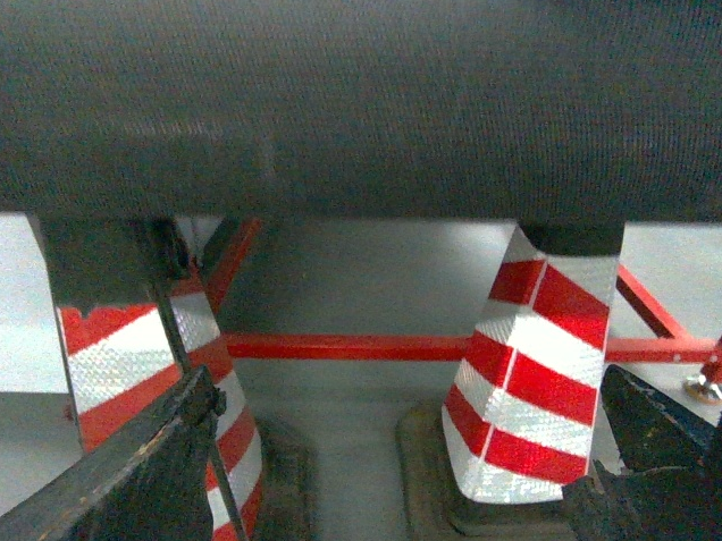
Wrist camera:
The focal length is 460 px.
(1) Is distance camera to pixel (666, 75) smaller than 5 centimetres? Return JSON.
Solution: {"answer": false}
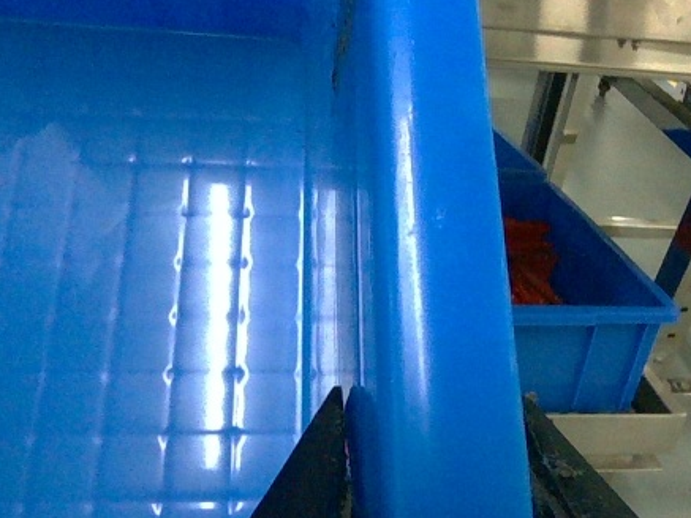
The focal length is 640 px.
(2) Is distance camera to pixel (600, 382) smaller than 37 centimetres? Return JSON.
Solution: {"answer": false}
